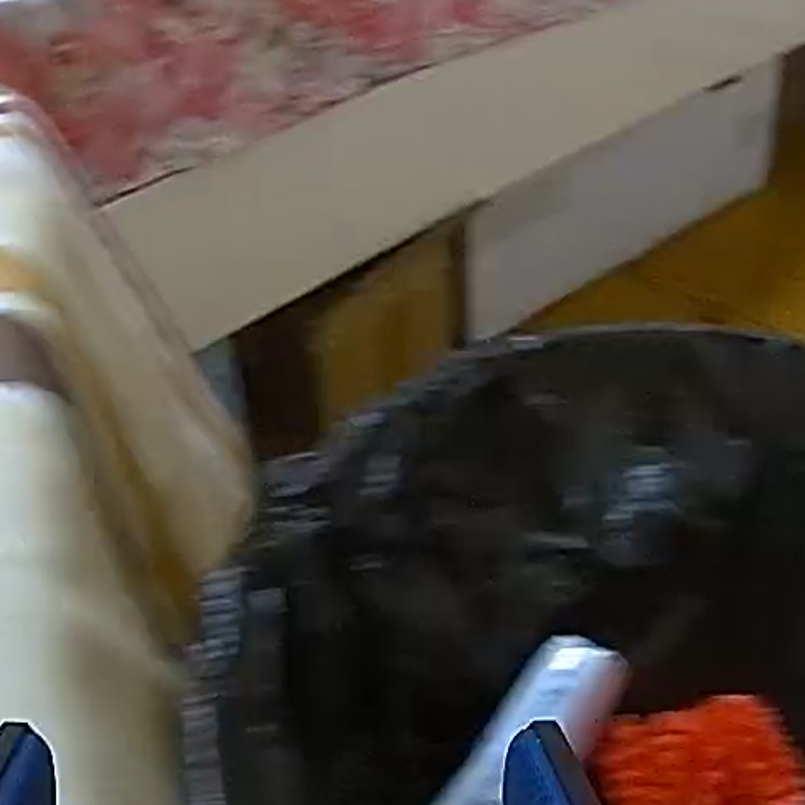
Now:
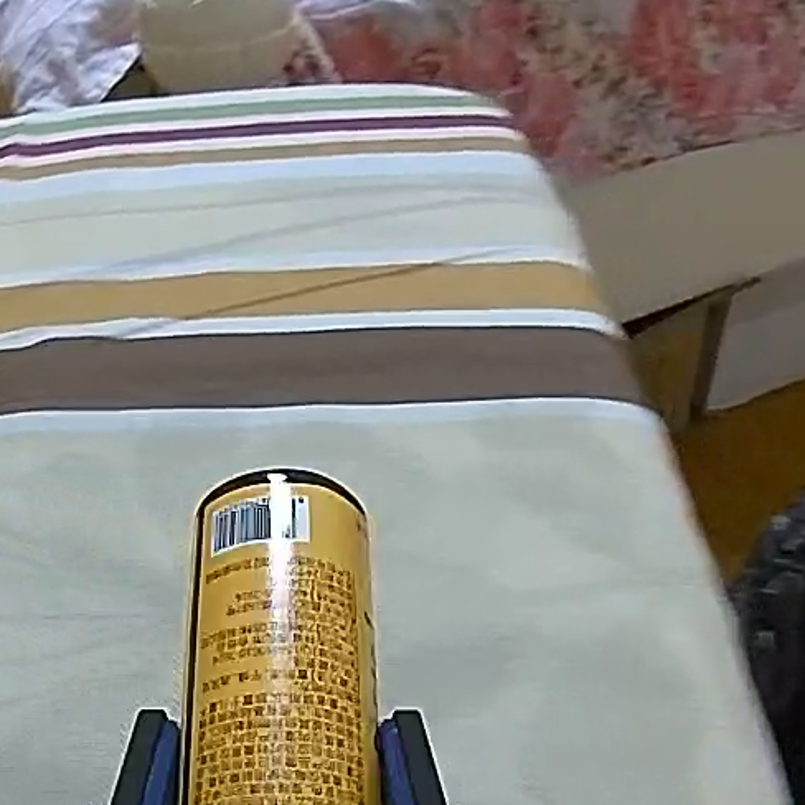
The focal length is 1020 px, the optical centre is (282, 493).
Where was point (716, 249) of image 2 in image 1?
[423, 180]
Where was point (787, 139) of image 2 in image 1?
[487, 54]
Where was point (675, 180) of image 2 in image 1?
[367, 118]
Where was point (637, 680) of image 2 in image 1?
out of view
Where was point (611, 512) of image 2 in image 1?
out of view
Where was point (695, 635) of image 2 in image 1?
out of view
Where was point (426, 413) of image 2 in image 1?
out of view
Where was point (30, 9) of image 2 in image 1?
out of view
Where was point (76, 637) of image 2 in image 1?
out of view
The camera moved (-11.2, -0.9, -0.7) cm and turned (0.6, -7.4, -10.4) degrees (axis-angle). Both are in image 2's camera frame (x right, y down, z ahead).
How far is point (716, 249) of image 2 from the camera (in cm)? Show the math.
Match in image 1: (423, 180)
Lens distortion: too large to triangulate
Depth by eye ≈ 91.2 cm
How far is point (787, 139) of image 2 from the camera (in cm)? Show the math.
Match in image 1: (487, 54)
Lens distortion: too large to triangulate
Depth by eye ≈ 85.1 cm
